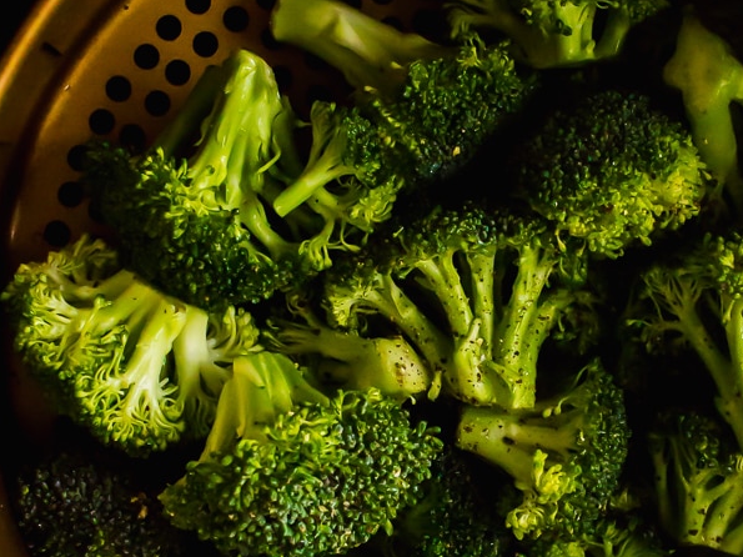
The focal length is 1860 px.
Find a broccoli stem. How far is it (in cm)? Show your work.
Position in the image: (349, 39)
Opposite edges: (274, 6), (442, 55)
Apparent size = √((442 − 274)² + (55 − 6)²) = 175 px
True size ≈ 3.7 cm
Distance = focal length × true size ÷ apparent size = 1860 × 3.7 ÷ 175 = 39.3 cm
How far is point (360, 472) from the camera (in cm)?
36.3
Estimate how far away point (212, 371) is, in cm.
38.5
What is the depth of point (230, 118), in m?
0.37
